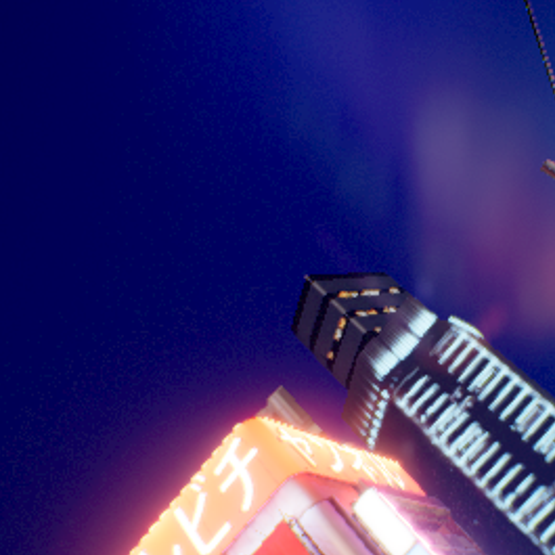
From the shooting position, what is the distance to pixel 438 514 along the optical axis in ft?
125

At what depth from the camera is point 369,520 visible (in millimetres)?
28059

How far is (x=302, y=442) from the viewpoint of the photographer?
3300 centimetres

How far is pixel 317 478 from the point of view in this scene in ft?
99.9

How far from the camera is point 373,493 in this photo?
28452 millimetres

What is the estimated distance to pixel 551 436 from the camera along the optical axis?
239ft

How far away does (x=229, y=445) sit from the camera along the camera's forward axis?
105ft

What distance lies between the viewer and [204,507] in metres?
31.4
